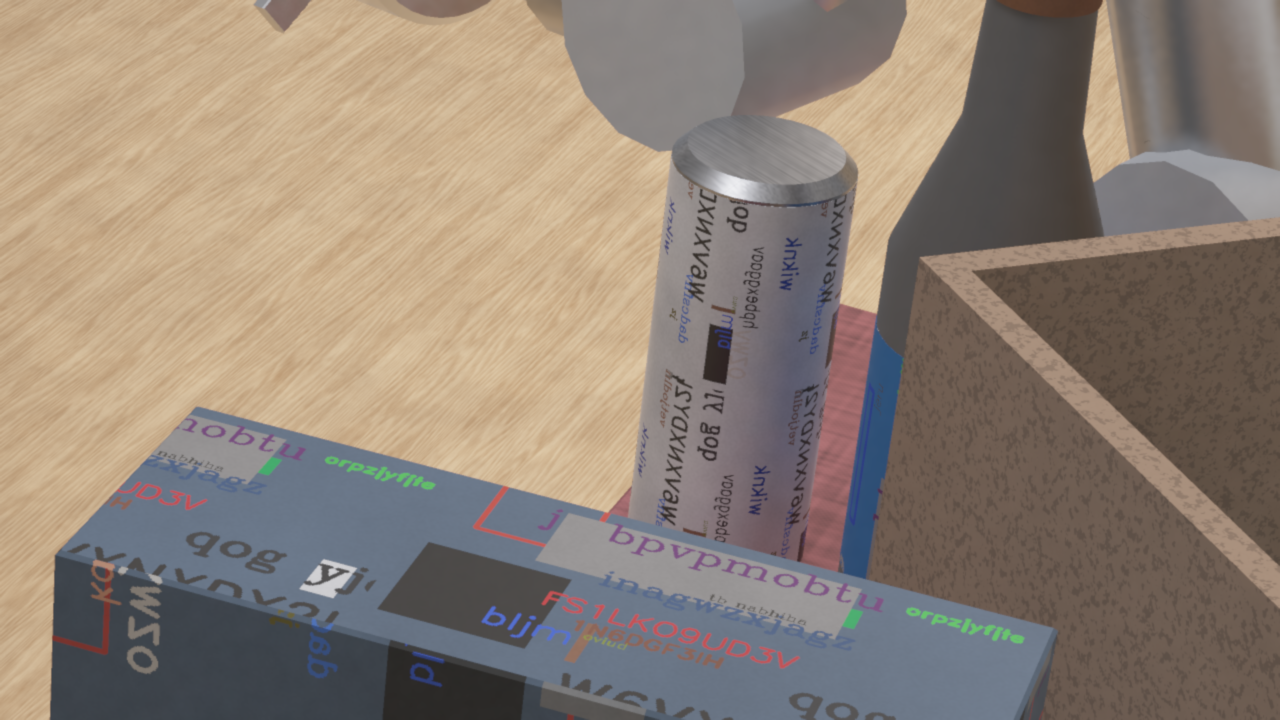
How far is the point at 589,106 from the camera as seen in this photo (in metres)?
2.817

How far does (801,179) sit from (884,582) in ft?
0.728

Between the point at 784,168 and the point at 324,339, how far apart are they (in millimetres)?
1457

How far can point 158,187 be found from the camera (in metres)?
2.616

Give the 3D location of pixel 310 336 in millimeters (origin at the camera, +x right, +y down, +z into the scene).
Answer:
(-223, -16, 2442)

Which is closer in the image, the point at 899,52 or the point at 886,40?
the point at 886,40

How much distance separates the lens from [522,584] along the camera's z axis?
638mm

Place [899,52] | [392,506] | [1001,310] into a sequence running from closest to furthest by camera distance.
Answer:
[392,506]
[1001,310]
[899,52]

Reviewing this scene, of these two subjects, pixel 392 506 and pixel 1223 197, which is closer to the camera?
pixel 392 506

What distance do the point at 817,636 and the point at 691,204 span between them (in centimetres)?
38.3

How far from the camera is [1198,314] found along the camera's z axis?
2.625 ft

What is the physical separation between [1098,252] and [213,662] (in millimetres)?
242

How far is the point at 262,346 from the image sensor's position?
242.3 cm

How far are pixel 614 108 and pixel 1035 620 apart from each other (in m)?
0.373

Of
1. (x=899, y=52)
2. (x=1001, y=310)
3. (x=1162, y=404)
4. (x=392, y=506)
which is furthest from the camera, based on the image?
(x=899, y=52)

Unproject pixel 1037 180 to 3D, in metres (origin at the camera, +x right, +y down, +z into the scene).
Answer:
(0.102, -0.046, 0.930)

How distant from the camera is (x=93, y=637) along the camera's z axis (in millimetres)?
637

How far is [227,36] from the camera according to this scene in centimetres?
286.3

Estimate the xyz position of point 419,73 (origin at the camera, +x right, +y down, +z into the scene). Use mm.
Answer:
(-173, -225, 2838)

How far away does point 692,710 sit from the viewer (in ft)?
1.997

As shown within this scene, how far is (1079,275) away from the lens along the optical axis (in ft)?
2.561

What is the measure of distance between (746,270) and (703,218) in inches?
0.74

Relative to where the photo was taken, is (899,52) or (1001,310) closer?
(1001,310)
